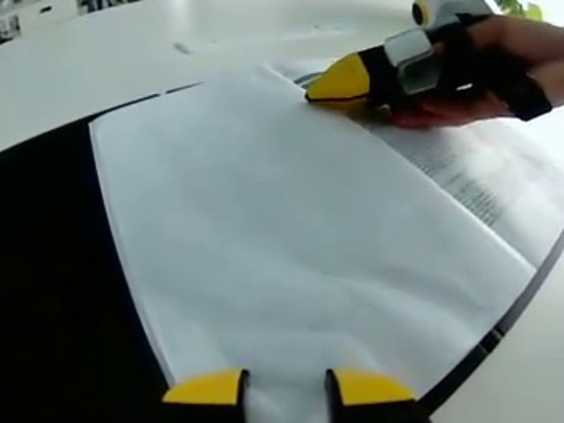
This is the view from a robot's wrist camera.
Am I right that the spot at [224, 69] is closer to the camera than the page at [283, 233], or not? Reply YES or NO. NO
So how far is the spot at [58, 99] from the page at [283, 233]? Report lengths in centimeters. ~30.7 cm
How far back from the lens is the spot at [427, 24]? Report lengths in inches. ~9.3 in
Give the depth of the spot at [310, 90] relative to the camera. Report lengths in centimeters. ~24.5 cm
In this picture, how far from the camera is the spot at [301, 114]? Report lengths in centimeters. ~25.6 cm
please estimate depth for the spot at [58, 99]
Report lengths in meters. ~0.297 m
